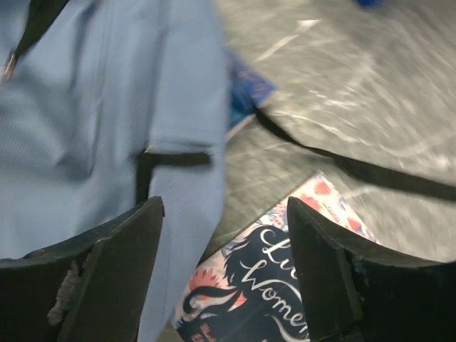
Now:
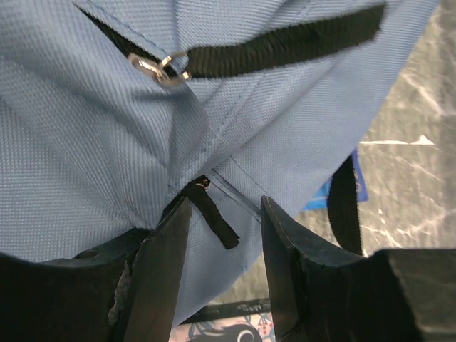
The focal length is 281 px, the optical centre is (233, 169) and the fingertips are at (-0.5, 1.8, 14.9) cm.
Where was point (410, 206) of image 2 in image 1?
[336, 71]
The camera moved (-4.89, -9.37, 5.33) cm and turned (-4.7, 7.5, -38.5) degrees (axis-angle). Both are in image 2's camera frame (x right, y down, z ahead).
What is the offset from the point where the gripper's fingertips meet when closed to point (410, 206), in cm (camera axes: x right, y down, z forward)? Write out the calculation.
Same point in image 1: (336, 71)
Lens distortion: small
With the camera's turn undone = (336, 71) rotated by (4.7, -7.5, 38.5) degrees = (344, 124)
Parallax in y = 124 - 206 = -82 px
Pixels from centre = 124 - 169 = -45 px
Depth = (focal length * move down - pixels from centre * move ahead) / parallax = (281 * (-9.37) - (-45) * 5.33) / (-82) = (-2632.97 - (-239.85)) / (-82) = -2393.12 / (-82) = 29.2 cm
Right of the camera: about 18.7 cm
Down from the camera: about 3.9 cm
From the fingertips = (right, down, depth) - fingertips = (18.7, 3.9, 29.2) - (-0.5, 1.8, 14.9) = (19.2, 2.1, 14.3) cm
Between the fingers? no
